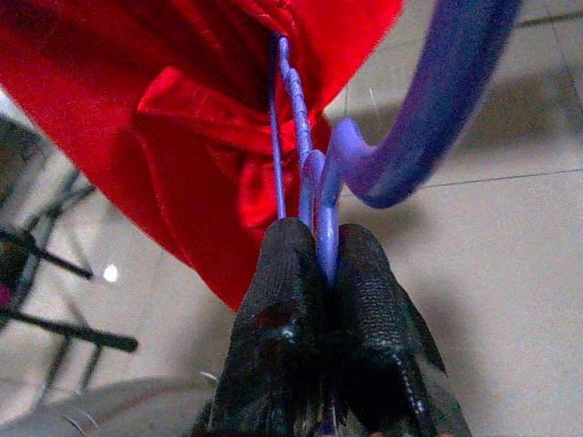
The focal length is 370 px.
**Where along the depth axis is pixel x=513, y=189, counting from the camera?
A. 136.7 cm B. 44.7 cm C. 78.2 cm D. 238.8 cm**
C

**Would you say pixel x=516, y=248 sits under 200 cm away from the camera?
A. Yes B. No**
A

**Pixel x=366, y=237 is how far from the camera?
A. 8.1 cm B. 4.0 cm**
A

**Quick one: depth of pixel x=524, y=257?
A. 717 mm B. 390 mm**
A

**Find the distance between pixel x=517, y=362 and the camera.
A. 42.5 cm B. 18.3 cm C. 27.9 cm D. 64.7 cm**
D

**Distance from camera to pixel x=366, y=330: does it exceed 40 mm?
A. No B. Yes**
B

